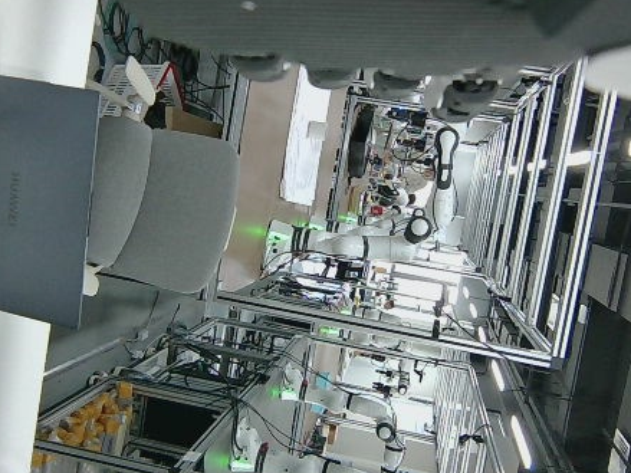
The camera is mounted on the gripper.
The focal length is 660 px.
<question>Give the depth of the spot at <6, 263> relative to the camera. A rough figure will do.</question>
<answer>About 90 centimeters.</answer>
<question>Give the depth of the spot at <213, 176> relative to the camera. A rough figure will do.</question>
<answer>About 130 centimeters.</answer>
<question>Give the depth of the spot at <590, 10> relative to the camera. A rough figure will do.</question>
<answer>About 9 centimeters.</answer>
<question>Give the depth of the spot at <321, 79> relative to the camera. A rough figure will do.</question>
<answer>About 18 centimeters.</answer>
